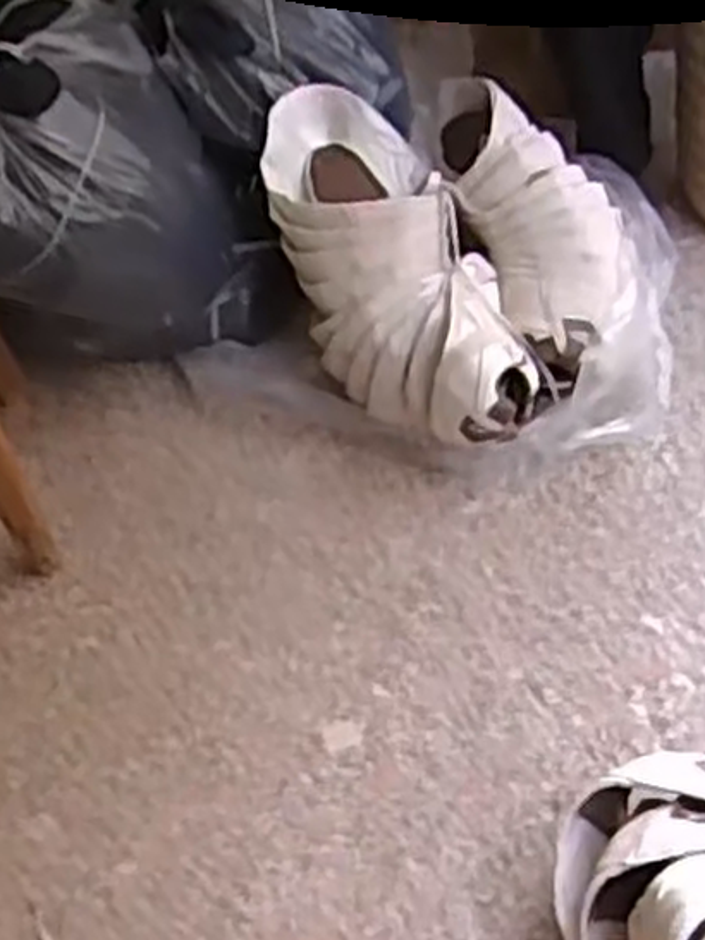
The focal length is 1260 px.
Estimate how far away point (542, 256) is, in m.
1.253
